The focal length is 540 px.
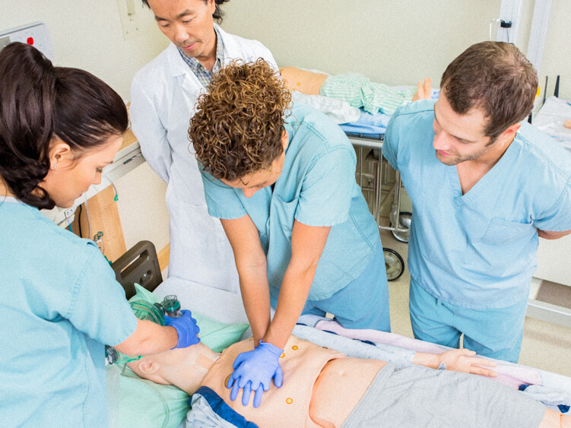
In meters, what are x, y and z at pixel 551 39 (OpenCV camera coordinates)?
(1.29, -0.85, 2.53)

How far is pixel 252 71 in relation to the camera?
1.08 metres

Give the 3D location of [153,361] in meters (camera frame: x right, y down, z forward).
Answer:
(-0.38, 0.43, 1.58)

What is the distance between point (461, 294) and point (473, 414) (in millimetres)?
342

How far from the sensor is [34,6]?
7.31 feet

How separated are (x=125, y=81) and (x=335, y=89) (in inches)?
42.7

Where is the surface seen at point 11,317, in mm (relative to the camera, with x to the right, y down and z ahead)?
(-442, 167, 895)

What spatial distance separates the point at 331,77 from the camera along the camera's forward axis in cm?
276

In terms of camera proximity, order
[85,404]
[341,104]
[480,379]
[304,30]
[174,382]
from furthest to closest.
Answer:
[304,30] → [341,104] → [174,382] → [480,379] → [85,404]

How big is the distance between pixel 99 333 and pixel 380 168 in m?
1.88

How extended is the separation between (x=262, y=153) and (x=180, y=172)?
0.90 metres

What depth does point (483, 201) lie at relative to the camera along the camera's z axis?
52.6 inches

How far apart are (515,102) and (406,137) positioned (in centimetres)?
36

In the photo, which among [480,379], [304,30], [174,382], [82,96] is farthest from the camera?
[304,30]

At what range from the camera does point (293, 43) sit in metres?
3.18

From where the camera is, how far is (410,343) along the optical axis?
1608 mm

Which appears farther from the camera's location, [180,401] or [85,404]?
[180,401]

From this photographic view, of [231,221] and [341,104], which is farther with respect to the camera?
[341,104]

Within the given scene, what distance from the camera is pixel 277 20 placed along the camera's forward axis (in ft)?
10.3

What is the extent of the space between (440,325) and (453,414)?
14.8 inches

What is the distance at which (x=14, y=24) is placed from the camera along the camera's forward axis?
7.08 feet

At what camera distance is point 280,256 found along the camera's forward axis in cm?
149

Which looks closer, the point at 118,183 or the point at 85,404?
the point at 85,404
